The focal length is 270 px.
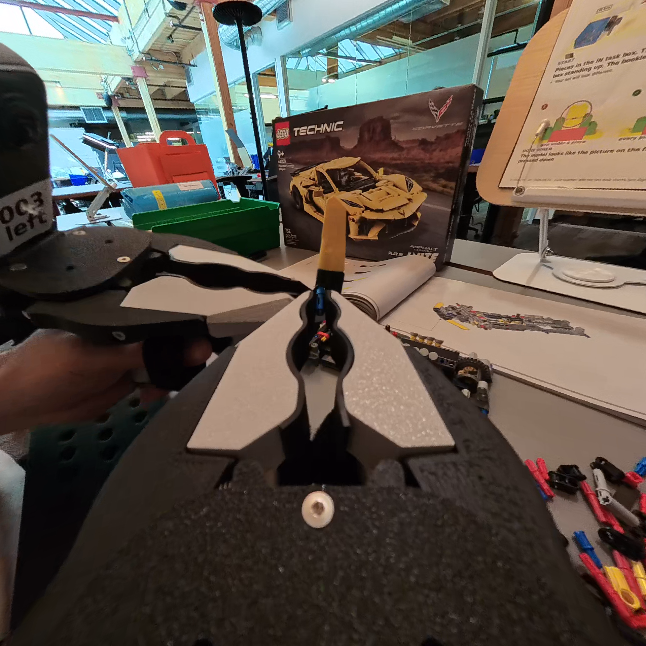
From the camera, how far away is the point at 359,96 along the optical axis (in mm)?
4302

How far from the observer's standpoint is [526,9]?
3457 millimetres

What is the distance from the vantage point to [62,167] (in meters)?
4.277

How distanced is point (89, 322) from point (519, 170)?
0.511 meters

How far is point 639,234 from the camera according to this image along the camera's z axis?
2522mm

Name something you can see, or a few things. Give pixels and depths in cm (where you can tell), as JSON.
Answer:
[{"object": "open instruction booklet", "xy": [524, 335], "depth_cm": 31.6}, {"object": "pin", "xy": [319, 297]}]

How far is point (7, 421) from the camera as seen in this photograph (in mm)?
162

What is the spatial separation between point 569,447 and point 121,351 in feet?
1.017

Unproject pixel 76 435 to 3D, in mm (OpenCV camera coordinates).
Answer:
(-193, 88, 212)

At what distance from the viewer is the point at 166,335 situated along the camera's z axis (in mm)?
131

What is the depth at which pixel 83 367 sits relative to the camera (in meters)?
0.151

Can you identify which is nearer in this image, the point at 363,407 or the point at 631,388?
the point at 363,407

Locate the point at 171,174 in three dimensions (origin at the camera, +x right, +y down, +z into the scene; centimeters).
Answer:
(-70.5, -69.0, 126.3)

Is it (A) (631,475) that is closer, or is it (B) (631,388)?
(A) (631,475)

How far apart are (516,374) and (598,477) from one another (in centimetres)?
10.0

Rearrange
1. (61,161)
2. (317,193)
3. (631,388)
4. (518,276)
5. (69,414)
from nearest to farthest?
1. (69,414)
2. (631,388)
3. (518,276)
4. (317,193)
5. (61,161)

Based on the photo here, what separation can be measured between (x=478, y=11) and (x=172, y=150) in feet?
15.454

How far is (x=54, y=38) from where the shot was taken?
4.497 meters
